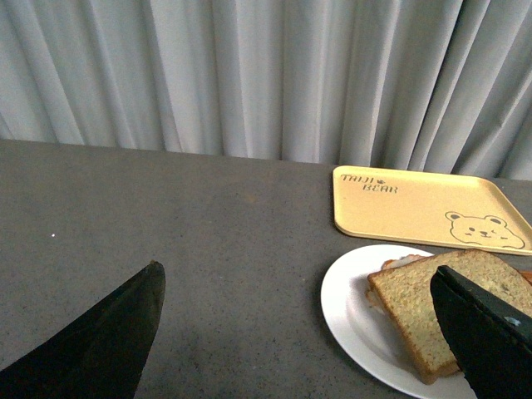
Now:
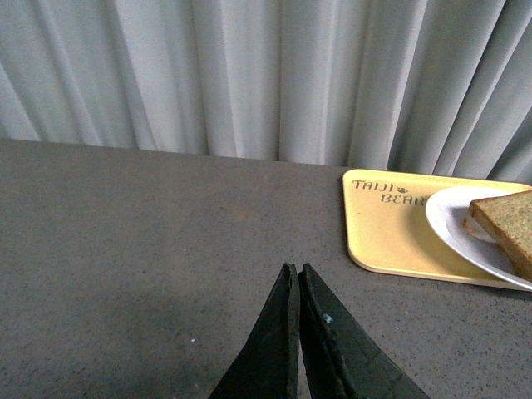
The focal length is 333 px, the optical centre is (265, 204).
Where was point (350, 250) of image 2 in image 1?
[336, 222]
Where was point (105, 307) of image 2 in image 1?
[156, 257]
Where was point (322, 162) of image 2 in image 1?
[317, 161]
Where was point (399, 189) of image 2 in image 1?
[378, 181]
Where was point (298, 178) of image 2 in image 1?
[297, 172]
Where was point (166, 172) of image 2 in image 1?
[190, 168]
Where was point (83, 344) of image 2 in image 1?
hidden
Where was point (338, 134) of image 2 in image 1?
[330, 137]
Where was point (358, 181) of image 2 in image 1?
[346, 175]
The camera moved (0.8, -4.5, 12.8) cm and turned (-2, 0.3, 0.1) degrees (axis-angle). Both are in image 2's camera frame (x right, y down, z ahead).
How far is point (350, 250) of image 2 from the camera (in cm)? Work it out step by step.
In image 1: (336, 222)
Lens distortion: small
With the camera's turn undone = (336, 222) rotated by (2, -0.3, -0.1) degrees = (334, 210)
Disparity in y = 210 - 250 = -40 px
Pixels from centre = 210 - 204 = 6 px
Depth = (focal length * move down - pixels from centre * move ahead) / disparity = (333 * (-4.5) - 6 * 12.8) / (-40) = (-1498.5 - 76.8) / (-40) = -1575.3 / (-40) = 39.4 cm
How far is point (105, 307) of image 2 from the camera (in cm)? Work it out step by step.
In image 1: (156, 257)
Lens distortion: small
With the camera's turn undone = (156, 257) rotated by (2, -0.3, -0.1) degrees = (155, 245)
Disparity in y = 245 - 307 = -62 px
Pixels from centre = 245 - 204 = 41 px
Depth = (focal length * move down - pixels from centre * move ahead) / disparity = (333 * (-4.5) - 41 * 12.8) / (-62) = (-1498.5 - 524.8) / (-62) = -2023.3 / (-62) = 32.6 cm
